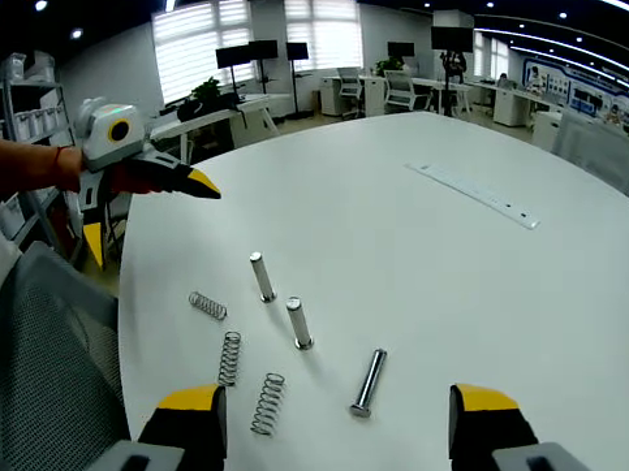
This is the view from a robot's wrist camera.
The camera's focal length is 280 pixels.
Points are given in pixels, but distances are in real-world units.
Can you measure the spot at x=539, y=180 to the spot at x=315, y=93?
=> about 4.873 m
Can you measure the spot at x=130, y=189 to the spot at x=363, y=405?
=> about 0.366 m
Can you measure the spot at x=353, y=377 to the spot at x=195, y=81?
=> about 4.721 m
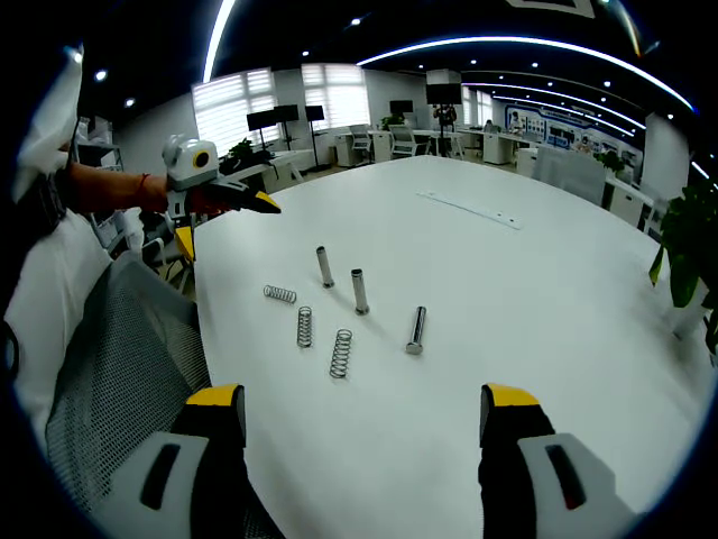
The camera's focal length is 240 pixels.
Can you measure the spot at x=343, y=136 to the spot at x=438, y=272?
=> about 4.734 m
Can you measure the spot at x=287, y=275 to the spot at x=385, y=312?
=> about 0.174 m
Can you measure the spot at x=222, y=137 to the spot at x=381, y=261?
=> about 4.614 m
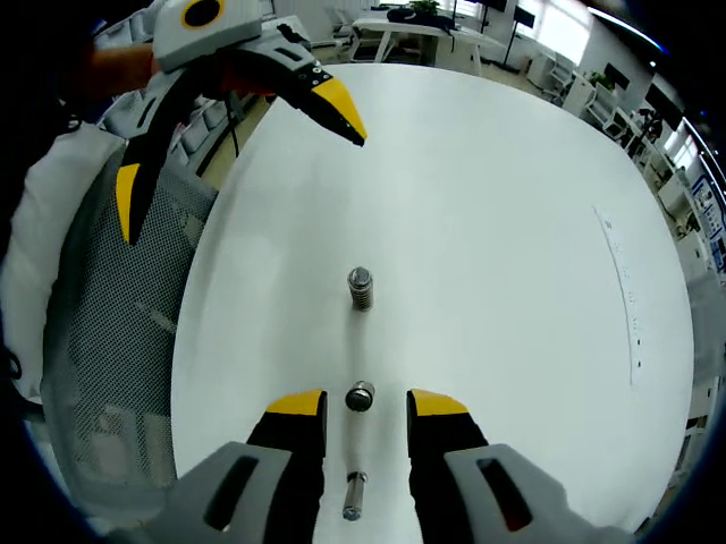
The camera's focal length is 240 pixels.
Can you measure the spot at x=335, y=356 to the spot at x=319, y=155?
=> about 0.243 m
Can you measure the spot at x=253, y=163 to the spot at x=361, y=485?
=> about 0.385 m
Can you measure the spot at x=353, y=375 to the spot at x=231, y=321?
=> about 0.124 m
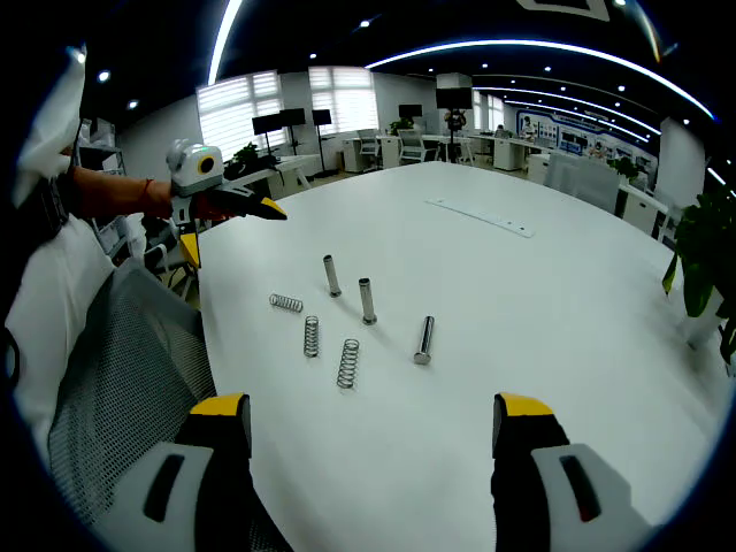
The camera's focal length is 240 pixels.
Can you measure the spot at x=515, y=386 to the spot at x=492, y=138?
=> about 5.788 m
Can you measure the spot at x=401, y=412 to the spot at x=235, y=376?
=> about 0.186 m
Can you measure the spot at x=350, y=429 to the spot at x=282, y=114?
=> about 4.766 m
